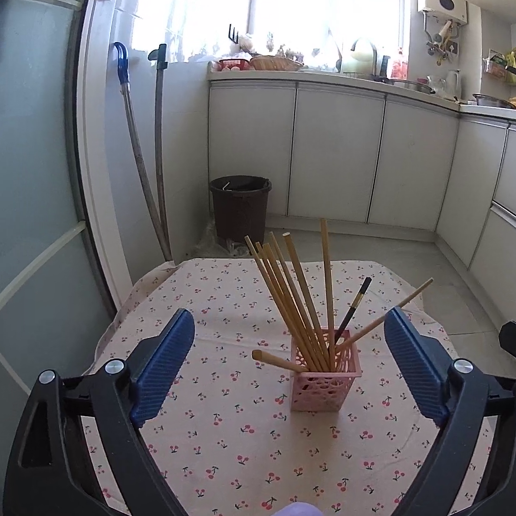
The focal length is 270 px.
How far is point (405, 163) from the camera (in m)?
1.153
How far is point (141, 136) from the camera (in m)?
0.623
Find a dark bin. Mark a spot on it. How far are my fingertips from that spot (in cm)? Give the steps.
Where the fingertips would meet: at (290, 311), depth ≈ 13.1 cm
Dark bin: at (241, 197), depth ≈ 98.6 cm
Ahead = object depth - fingertip depth = 98.6 - 13.1 = 85.5 cm
Right of the fingertips ≈ -18.5 cm
Down from the fingertips ≈ -19.9 cm
Distance = √(ahead² + right² + down²) = √(85.5² + (-18.5)² + (-19.9)²) = 89.7 cm
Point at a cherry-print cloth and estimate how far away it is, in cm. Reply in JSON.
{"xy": [226, 440], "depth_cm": 25.4}
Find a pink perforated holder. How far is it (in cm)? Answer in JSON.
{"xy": [316, 391], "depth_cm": 27.3}
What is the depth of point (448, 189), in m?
1.174
